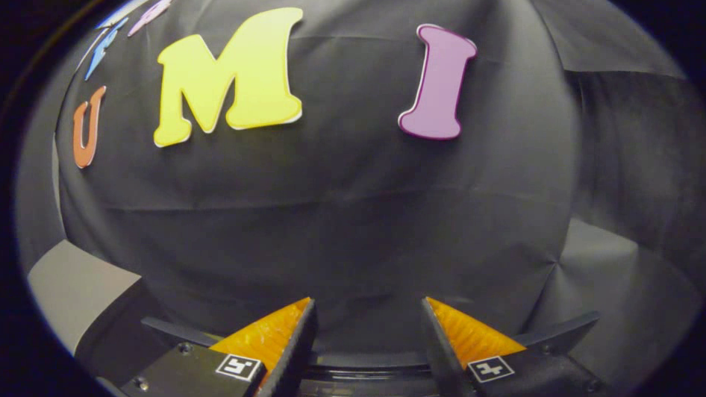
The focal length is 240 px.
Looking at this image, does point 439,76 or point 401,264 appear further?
point 401,264

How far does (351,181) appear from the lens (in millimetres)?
494

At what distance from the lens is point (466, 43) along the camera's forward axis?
380 mm

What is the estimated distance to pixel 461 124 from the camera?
0.469 meters

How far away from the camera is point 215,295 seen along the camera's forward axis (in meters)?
0.590

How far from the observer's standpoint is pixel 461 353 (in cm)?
7.3

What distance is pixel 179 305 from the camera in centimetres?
60.2

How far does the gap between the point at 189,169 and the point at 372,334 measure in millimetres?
749

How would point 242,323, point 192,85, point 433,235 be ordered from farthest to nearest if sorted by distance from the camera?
point 242,323 → point 433,235 → point 192,85

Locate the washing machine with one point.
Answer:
[368, 390]

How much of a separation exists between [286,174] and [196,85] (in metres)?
0.309

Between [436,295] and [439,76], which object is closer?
[439,76]

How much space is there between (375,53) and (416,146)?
235 millimetres

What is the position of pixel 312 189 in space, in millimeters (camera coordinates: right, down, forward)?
(-83, -21, 494)

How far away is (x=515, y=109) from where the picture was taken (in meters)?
0.414

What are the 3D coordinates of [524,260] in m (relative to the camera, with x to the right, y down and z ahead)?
(0.414, 0.164, 0.470)

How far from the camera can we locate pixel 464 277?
585 mm

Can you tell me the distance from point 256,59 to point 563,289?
884 millimetres
